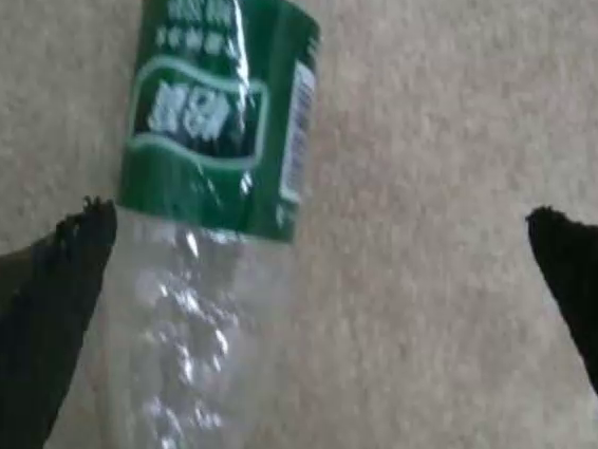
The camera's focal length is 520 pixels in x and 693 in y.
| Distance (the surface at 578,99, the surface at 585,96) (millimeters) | 7 |
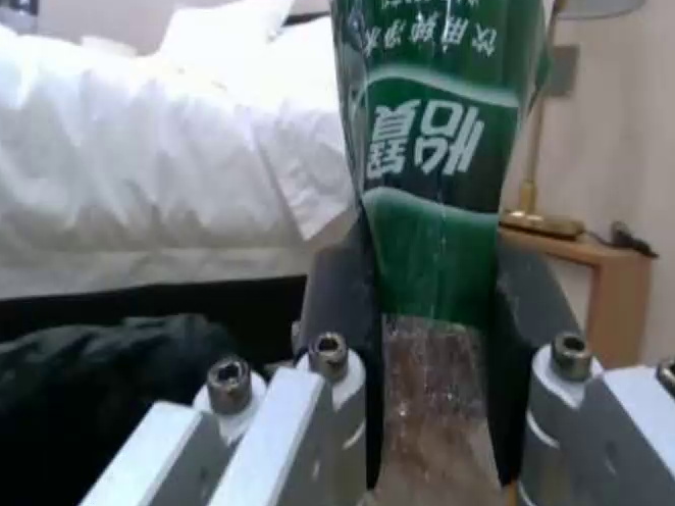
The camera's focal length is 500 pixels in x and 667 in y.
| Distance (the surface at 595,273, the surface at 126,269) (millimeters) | 711 |
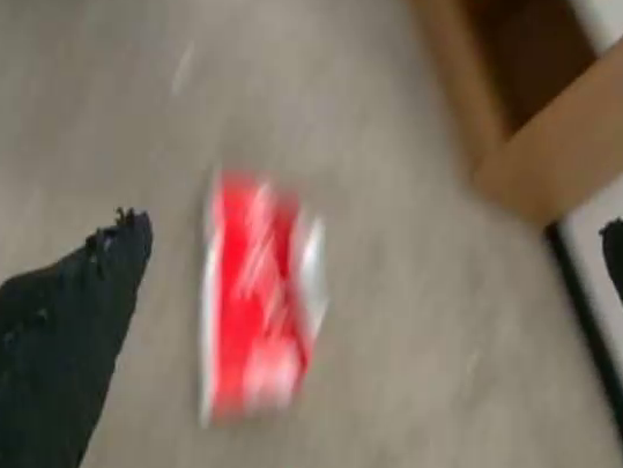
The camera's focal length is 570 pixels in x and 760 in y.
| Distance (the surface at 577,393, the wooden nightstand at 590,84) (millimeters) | 408 |
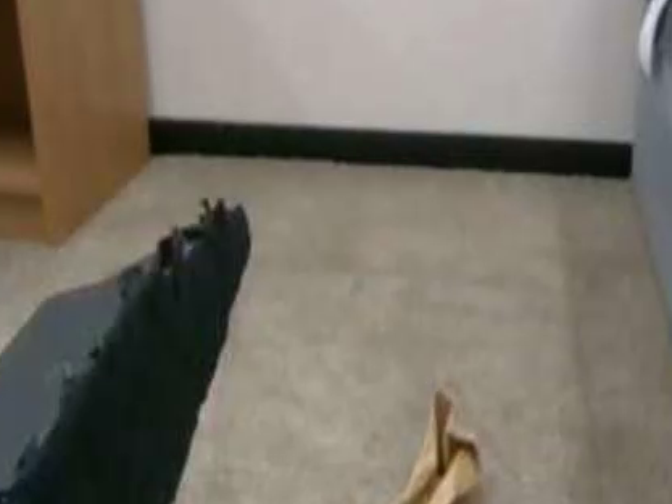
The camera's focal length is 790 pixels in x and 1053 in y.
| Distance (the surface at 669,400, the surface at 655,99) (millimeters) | 276 |
